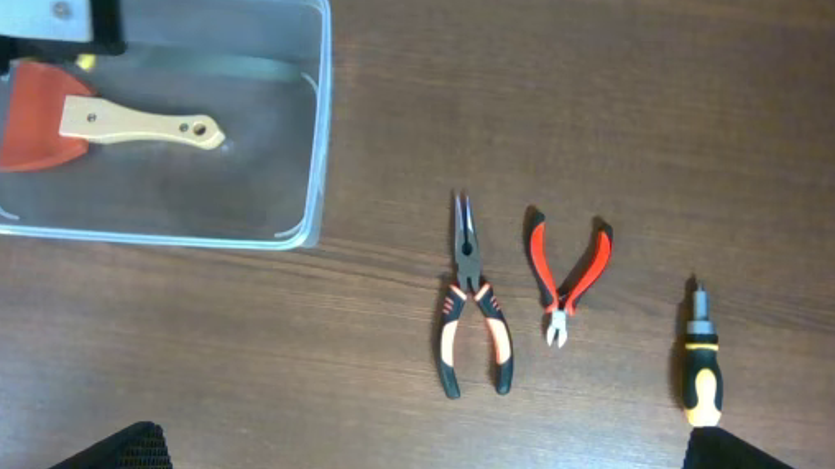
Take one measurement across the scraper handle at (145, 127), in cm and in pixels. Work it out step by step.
Physical size ≈ 12.9 cm
Opposite edges: (63, 115), (222, 140)
Apparent size = sqrt((222 - 63)^2 + (140 - 115)^2) = 161 px
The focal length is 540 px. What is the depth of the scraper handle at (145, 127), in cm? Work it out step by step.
Distance from the camera = focal length * physical size / apparent size = 540 * 12.9 / 161 = 43.3 cm
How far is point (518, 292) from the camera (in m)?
0.453
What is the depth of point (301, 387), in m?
0.439
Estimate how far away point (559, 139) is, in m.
0.468
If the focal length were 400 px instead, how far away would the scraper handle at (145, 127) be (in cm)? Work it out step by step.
Distance from the camera = focal length * physical size / apparent size = 400 * 12.9 / 161 = 32.0 cm
